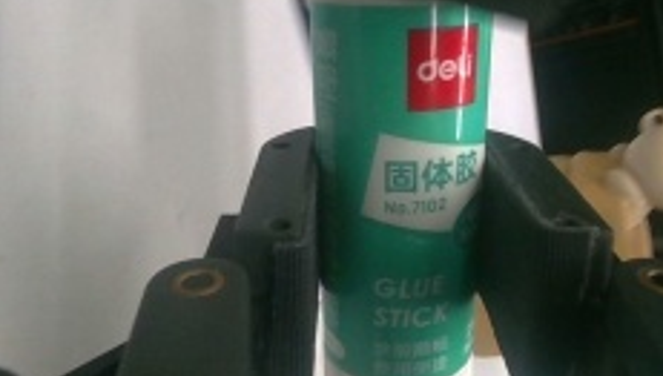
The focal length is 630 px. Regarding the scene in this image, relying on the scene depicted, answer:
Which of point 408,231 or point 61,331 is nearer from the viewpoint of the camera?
point 408,231

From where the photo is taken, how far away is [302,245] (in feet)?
0.229

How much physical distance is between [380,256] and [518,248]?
1.7 cm

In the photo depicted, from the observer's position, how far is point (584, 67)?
189.2cm

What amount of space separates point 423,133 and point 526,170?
1.7cm

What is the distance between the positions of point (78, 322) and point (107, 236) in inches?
0.65

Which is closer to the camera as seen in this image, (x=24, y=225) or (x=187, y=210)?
(x=24, y=225)

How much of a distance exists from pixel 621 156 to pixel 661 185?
0.019 m

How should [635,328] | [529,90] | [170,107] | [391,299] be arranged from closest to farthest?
[635,328]
[391,299]
[170,107]
[529,90]

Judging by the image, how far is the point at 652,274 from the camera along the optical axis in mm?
66

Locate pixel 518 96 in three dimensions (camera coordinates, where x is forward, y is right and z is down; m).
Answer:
(0.427, 0.129, -0.064)

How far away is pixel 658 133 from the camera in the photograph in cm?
20.6

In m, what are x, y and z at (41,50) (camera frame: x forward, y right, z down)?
(0.112, -0.053, -0.025)

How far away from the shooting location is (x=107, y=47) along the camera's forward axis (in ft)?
0.410

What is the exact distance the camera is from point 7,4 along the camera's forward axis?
0.107m

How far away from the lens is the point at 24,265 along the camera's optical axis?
10.6 cm

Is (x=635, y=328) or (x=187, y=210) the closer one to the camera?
(x=635, y=328)

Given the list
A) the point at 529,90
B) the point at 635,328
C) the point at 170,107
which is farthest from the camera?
the point at 529,90

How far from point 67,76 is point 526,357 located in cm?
9.3

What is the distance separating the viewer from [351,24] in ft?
0.247

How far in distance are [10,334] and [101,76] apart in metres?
0.051

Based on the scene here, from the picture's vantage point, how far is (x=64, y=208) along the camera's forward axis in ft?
0.372

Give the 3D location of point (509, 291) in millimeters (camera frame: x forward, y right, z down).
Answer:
(78, 22, 13)
